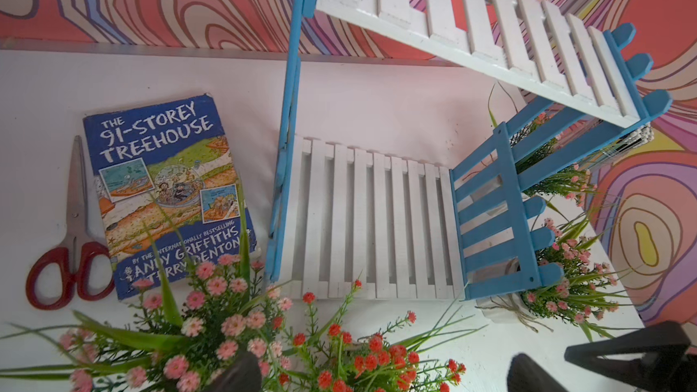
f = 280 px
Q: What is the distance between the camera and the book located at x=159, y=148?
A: It's about 12.3 in away.
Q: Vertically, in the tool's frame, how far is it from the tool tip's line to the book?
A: Move 0.3 in up.
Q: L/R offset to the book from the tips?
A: About 9.9 in to the left, I think.
